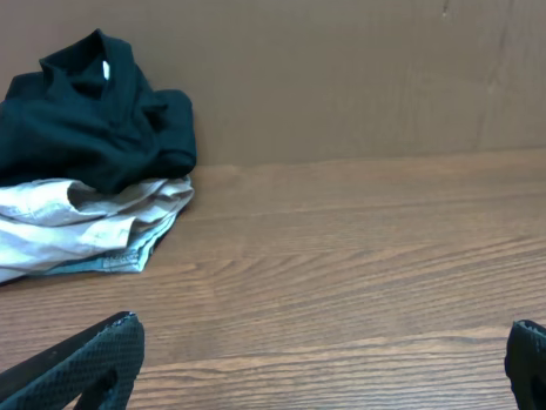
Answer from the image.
Right now, the black cloth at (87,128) is 363 mm from the gripper tips.
